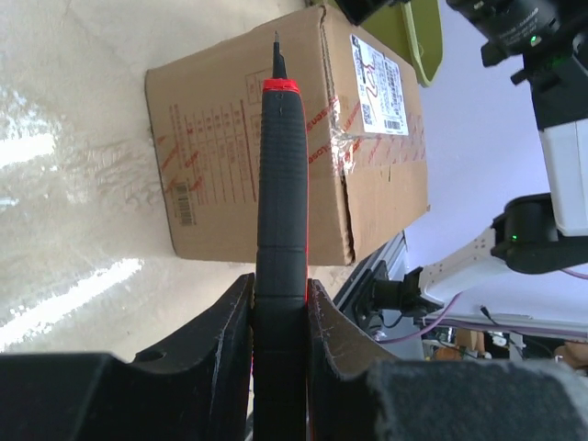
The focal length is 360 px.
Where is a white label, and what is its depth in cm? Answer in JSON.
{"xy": [377, 71], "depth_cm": 31.4}
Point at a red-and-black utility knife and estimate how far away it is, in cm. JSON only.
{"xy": [282, 218], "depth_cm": 11.9}
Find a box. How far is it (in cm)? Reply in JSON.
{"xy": [358, 87], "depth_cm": 27.5}
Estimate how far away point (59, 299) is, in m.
0.263
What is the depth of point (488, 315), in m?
0.962
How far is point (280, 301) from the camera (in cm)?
11.5
